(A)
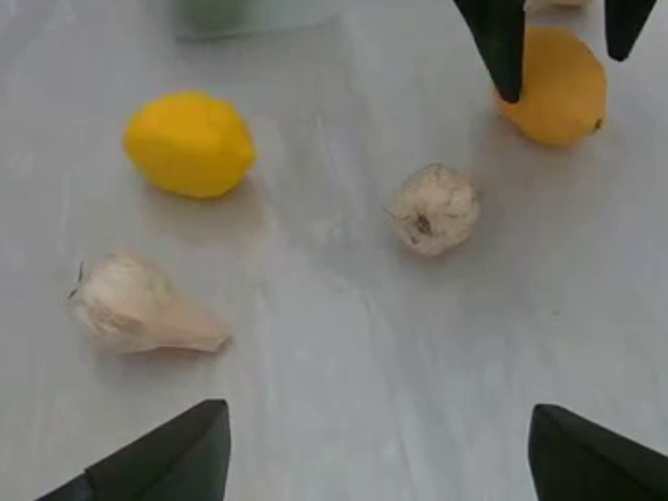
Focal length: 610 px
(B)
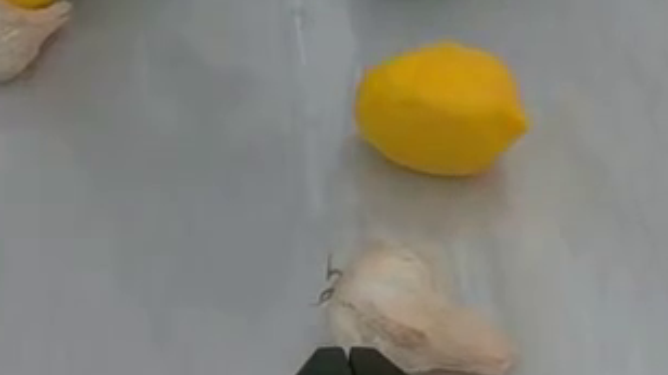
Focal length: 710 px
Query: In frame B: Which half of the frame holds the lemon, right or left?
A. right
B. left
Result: A.
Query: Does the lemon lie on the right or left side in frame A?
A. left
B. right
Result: A.
